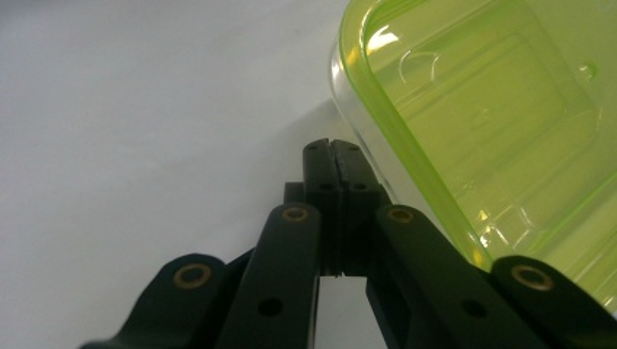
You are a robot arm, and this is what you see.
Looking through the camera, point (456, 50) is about 15 centimetres away.
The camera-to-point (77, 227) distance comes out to 11 centimetres.
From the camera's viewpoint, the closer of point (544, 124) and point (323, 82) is point (323, 82).
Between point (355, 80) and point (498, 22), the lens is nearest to point (355, 80).
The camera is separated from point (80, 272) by 11 centimetres.
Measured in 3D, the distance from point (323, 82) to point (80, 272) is 11 centimetres.
